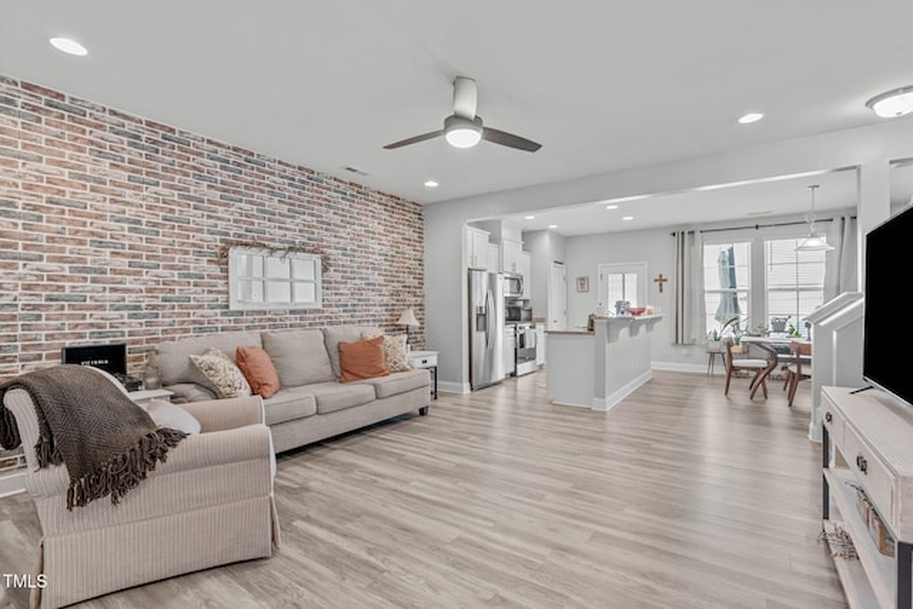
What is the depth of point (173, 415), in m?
2.211
